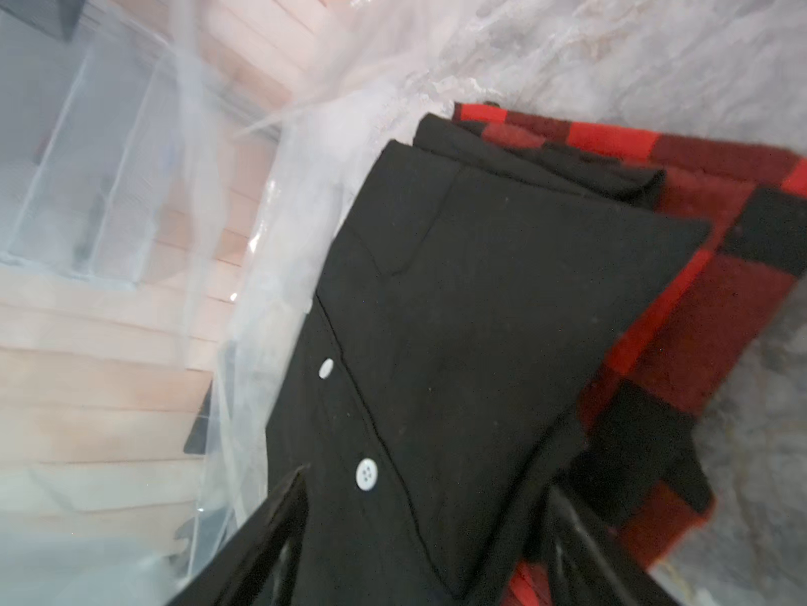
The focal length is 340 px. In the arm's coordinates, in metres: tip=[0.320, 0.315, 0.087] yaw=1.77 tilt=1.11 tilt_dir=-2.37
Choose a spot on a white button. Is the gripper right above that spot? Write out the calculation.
White button: pixel (367, 472)
Where the gripper would land: (549, 480)
Gap right in the image ≈ -0.069 m
Gap up in the image ≈ 0.001 m
Image right, in the arm's axes = (cos(yaw), sin(yaw)) = (cos(1.77), sin(1.77)) = (-0.198, 0.980)
Image up, in the arm's axes = (-sin(yaw), cos(yaw)) = (-0.980, -0.198)
Move = gap right × image right + gap up × image up = -0.069 × (-0.198, 0.980) + 0.001 × (-0.980, -0.198) = (0.013, -0.068) m
Target = tip + move = (0.320, 0.315) + (0.013, -0.068) = (0.333, 0.247) m
Length of the move = √(0.013² + (-0.068)²) = 0.069 m
Lined up (within 0.02 m)? 0.069 ≥ 0.02, so no
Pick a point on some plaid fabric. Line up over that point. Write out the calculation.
Plaid fabric: pixel (743, 186)
Where the gripper would land: (549, 480)
Gap right in the image ≈ 0.082 m
Gap up in the image ≈ 0.074 m
Image right, in the arm's axes = (cos(yaw), sin(yaw)) = (cos(1.77), sin(1.77)) = (-0.198, 0.980)
Image up, in the arm's axes = (-sin(yaw), cos(yaw)) = (-0.980, -0.198)
Move = gap right × image right + gap up × image up = 0.082 × (-0.198, 0.980) + 0.074 × (-0.980, -0.198) = (-0.089, 0.066) m
Target = tip + move = (0.320, 0.315) + (-0.089, 0.066) = (0.231, 0.381) m
Length of the move = √((-0.089)² + 0.066²) = 0.111 m
Lined up already (within 0.02 m)? 0.111 ≥ 0.02, so no
